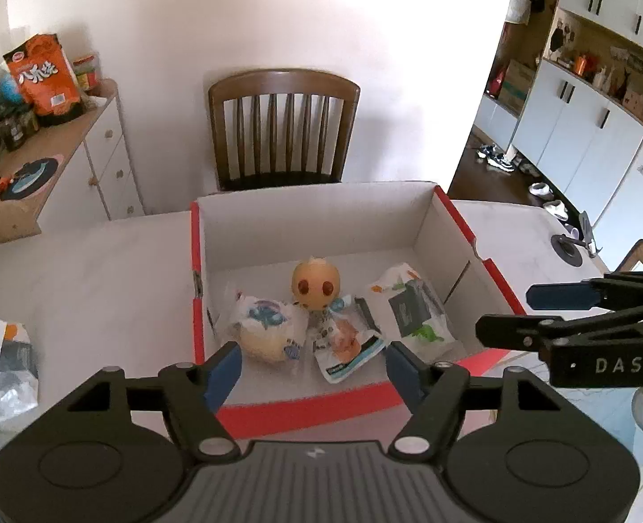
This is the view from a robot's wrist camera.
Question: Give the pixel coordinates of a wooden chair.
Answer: 284,126

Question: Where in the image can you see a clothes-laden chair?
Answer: No clothes-laden chair visible

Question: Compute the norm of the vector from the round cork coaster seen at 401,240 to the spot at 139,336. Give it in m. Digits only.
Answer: Not in this picture

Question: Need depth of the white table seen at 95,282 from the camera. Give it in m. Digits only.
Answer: 0.353

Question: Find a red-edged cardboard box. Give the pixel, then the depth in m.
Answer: 452,220, 0.352 m

